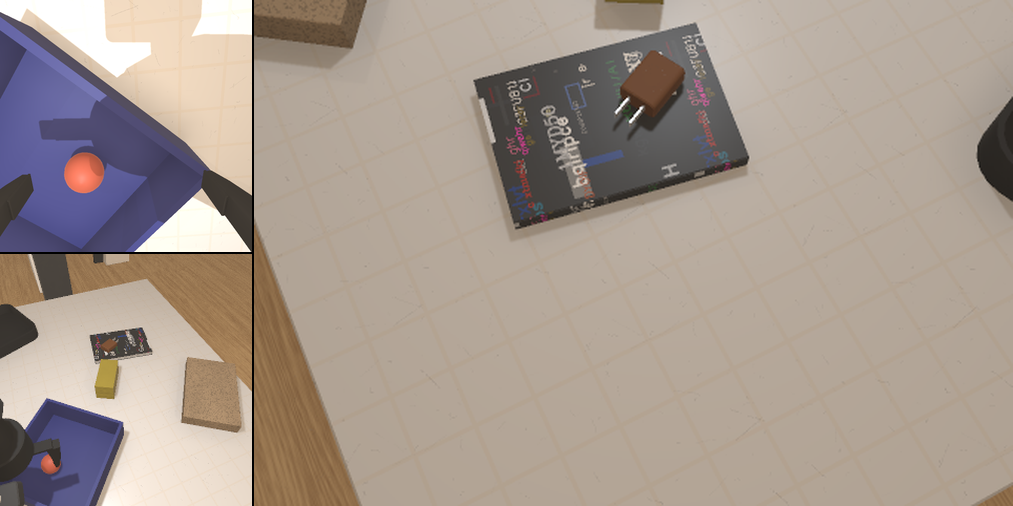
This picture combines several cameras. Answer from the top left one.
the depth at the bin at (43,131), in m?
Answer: ~0.184 m
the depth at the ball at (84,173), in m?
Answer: ~0.159 m
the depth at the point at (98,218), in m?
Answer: ~0.222 m
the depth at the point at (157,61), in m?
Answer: ~0.171 m
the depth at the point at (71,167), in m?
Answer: ~0.162 m
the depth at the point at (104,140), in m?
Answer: ~0.190 m
